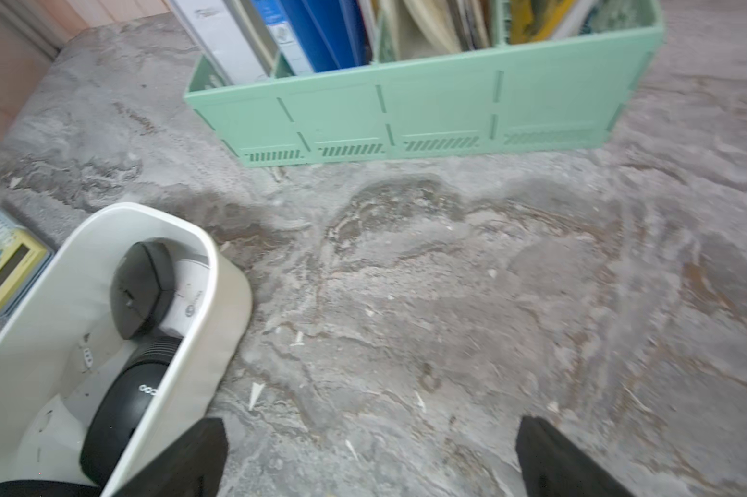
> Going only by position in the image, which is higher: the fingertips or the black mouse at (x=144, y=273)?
The black mouse at (x=144, y=273).
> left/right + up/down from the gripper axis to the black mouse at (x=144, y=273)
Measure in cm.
Left: 18.4 cm, down: 4.2 cm.
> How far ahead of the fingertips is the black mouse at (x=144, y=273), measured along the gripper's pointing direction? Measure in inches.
Around 6.2 in.
